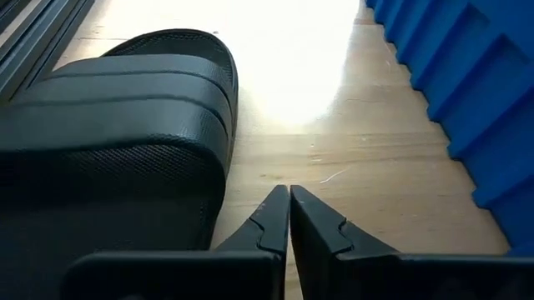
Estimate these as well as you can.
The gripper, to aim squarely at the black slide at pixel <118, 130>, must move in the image up.
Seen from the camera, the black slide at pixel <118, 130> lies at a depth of 3.4 in.
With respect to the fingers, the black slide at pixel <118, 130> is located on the left.
